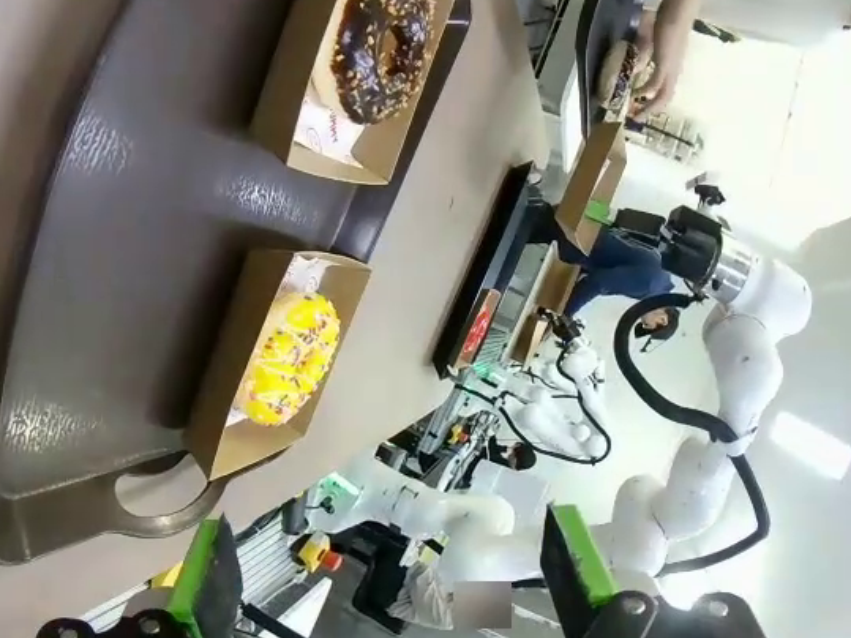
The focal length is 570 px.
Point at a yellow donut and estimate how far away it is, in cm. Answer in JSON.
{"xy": [299, 338], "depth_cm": 36.1}
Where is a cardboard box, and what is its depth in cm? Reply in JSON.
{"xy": [344, 288], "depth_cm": 41.9}
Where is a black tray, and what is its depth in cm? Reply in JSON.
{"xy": [163, 193], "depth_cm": 24.1}
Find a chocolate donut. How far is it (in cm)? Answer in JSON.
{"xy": [376, 57], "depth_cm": 28.3}
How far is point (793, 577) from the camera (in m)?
2.255
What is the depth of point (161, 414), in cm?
31.1
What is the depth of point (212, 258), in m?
0.297
